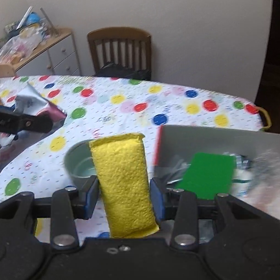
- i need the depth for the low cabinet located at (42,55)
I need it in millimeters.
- approx. 974mm
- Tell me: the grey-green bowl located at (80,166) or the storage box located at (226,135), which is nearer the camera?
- the storage box
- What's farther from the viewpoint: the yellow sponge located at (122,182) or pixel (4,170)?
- pixel (4,170)
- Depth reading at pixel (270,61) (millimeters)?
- approx. 2304mm
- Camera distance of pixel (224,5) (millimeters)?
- approx. 895mm
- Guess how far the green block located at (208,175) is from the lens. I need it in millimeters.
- approx. 269mm
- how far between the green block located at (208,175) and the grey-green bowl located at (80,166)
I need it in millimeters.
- approx. 232mm
